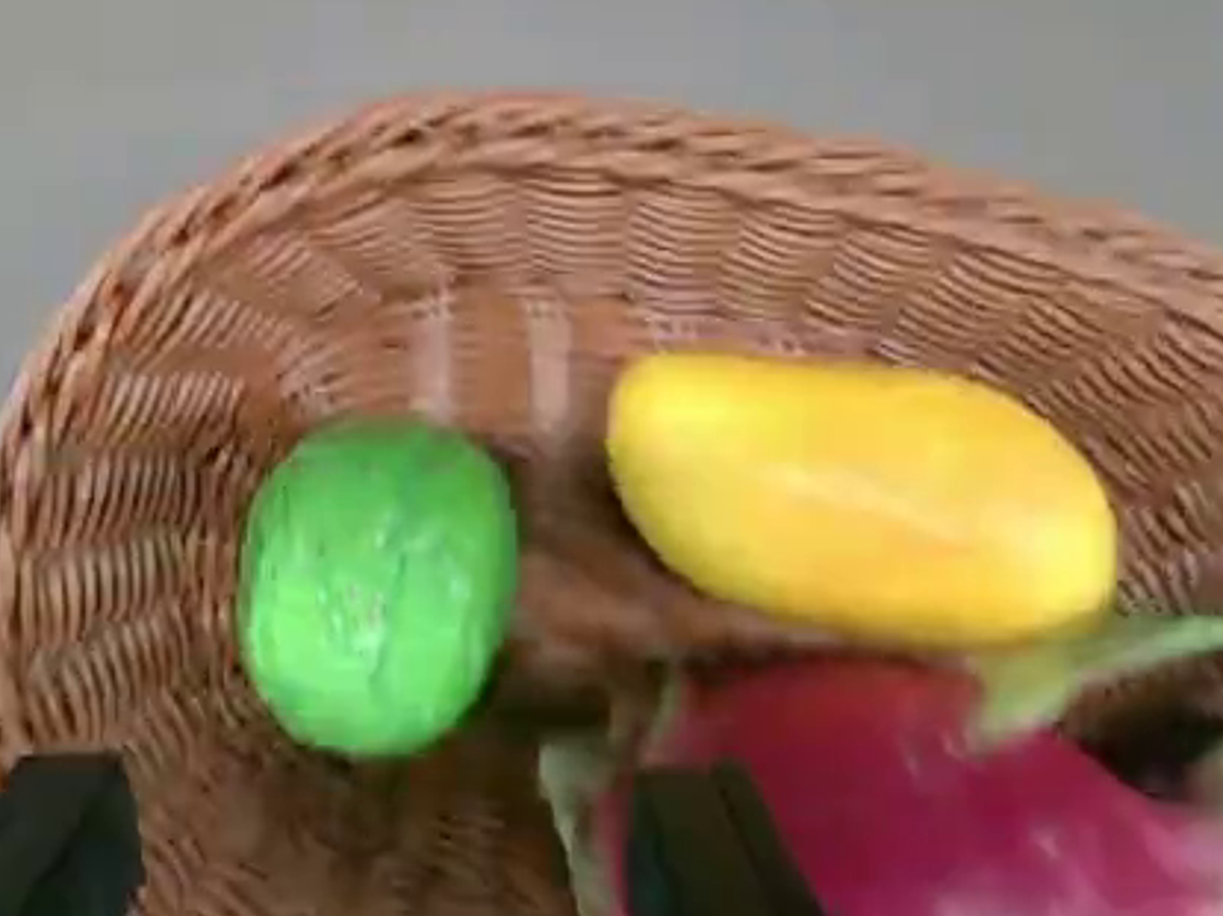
Q: The green apple located at x=378, y=590: how wide (millimetres)?
A: 60 millimeters.
Q: In terms of depth, which comes first from the camera: the pink dragon fruit located at x=985, y=846 or the wicker basket located at x=517, y=139?
A: The pink dragon fruit.
Q: Q: distance between the yellow mango located at x=861, y=502 and the wicker basket located at x=517, y=139 (millimetres)?
A: 108 millimeters.
